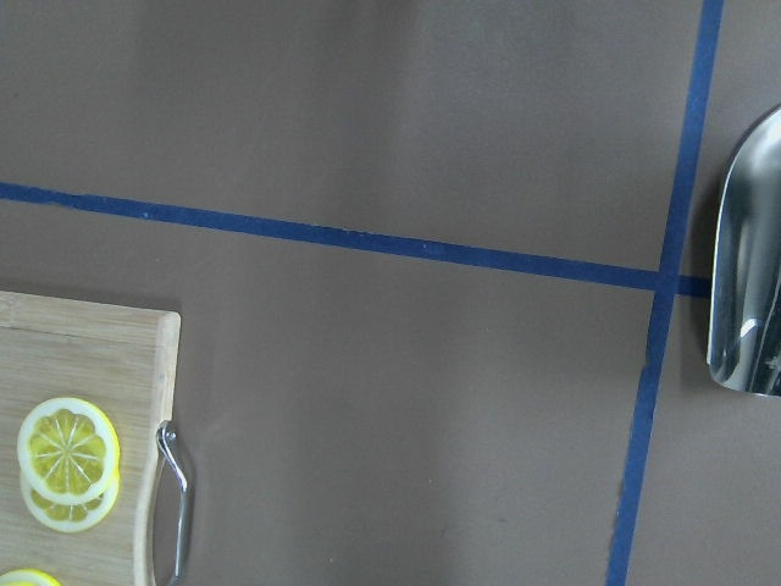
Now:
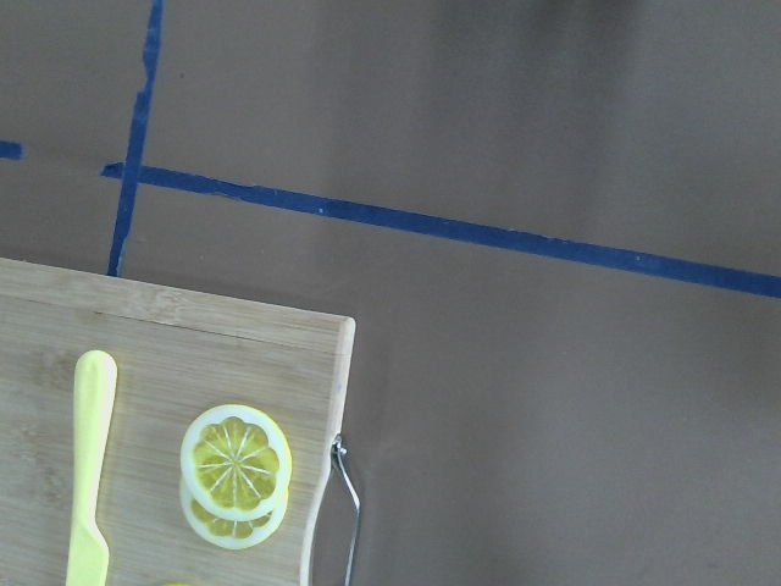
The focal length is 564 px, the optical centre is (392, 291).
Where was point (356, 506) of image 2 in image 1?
[184, 486]
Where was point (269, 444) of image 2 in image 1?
[96, 432]
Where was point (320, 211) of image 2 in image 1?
[145, 216]
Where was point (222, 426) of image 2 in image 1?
[54, 418]
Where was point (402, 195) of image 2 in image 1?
[217, 198]
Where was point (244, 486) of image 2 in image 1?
[76, 472]
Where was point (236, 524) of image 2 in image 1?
[72, 508]
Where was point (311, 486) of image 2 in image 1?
[139, 469]
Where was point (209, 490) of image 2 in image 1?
[44, 478]
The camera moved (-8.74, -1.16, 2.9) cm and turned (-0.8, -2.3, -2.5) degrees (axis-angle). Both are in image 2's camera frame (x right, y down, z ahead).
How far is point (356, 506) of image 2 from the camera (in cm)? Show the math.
Same point in image 1: (184, 486)
Lens distortion: small
With the camera's turn undone = (184, 486) rotated by (0.8, 2.3, 2.5) degrees = (202, 466)
Shift in x = 202 - 356 = -154 px
Pixels from centre = 202 - 392 = -190 px
Depth = (focal length * move right - pixels from centre * move ahead) / shift = (564 * (-8.74) - (-190) * 2.9) / (-154) = (-4929.36 - (-551)) / (-154) = -4378.36 / (-154) = 28.4 cm
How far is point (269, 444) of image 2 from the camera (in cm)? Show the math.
Same point in image 1: (96, 432)
Lens distortion: small
With the camera's turn undone = (96, 432) rotated by (0.8, 2.3, 2.5) degrees = (120, 409)
Shift in x = 120 - 269 = -149 px
Pixels from centre = 120 - 392 = -272 px
Depth = (focal length * move right - pixels from centre * move ahead) / shift = (564 * (-8.74) - (-272) * 2.9) / (-149) = (-4929.36 - (-788.8)) / (-149) = -4140.56 / (-149) = 27.8 cm
